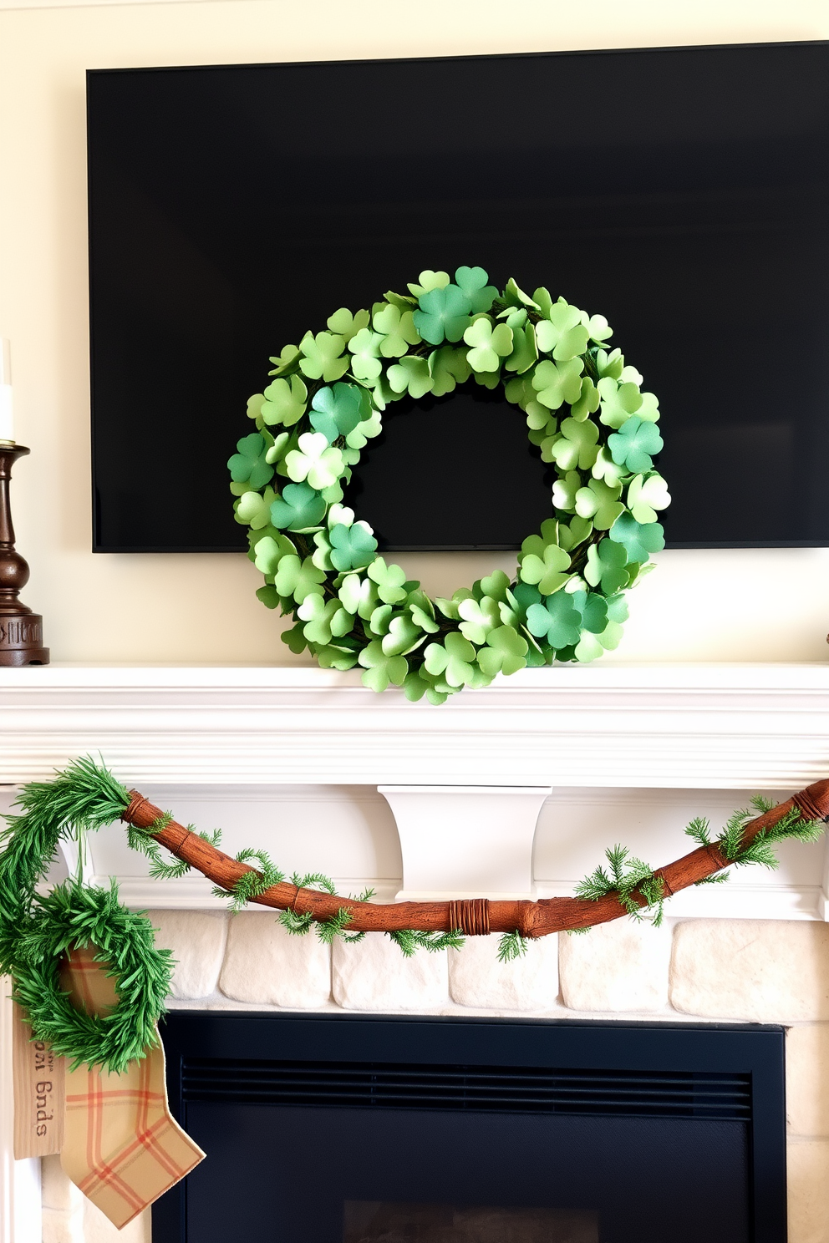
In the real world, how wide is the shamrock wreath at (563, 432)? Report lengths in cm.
Probably around 55.0 cm.
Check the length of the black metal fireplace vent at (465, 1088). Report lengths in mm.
I'd guess 813 mm.
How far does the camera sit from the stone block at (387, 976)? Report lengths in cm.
The camera is 170.6 cm from the stone block at (387, 976).
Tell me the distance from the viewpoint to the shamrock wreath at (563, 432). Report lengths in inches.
The depth is 60.2 in.
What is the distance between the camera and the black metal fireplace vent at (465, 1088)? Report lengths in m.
Maybe 1.702 m.
